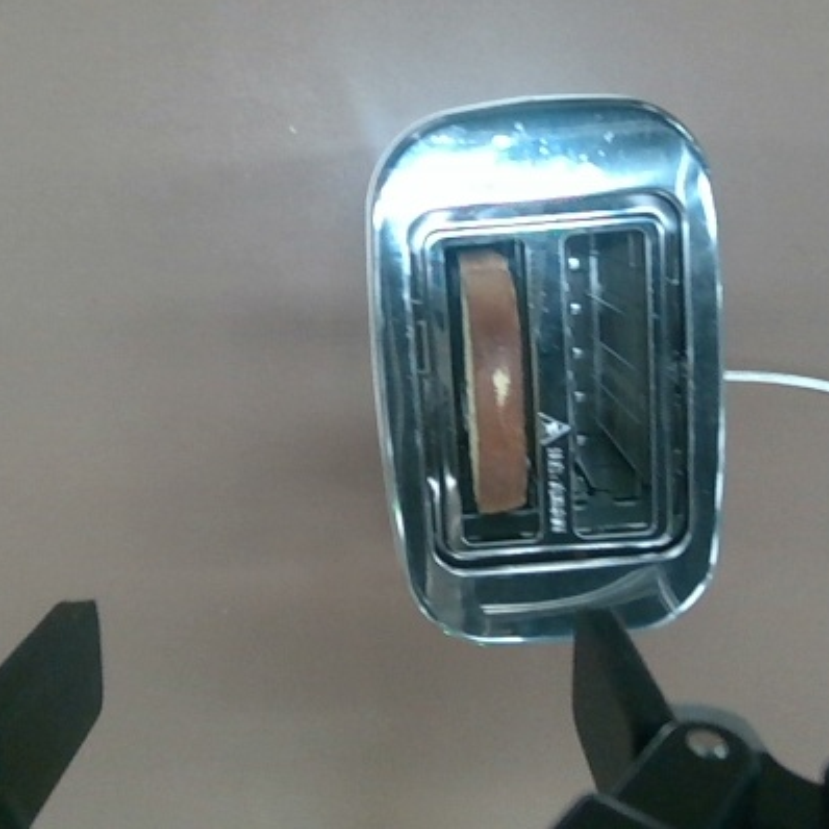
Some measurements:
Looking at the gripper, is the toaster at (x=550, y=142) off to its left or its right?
right

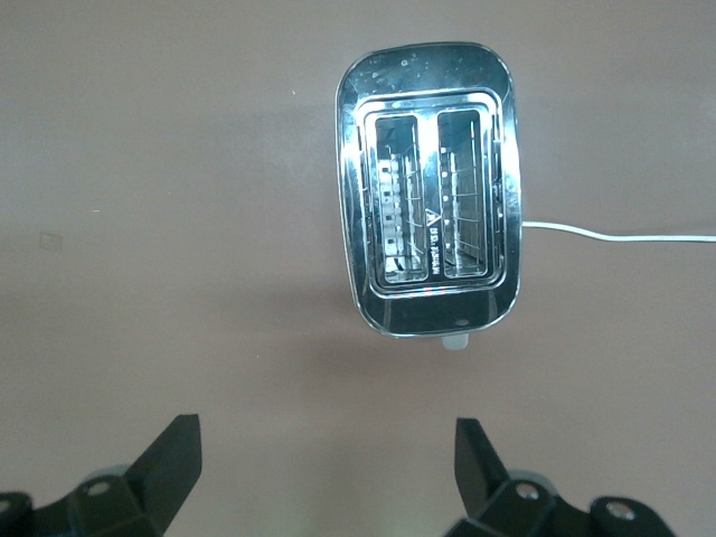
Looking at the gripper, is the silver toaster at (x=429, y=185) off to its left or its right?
right

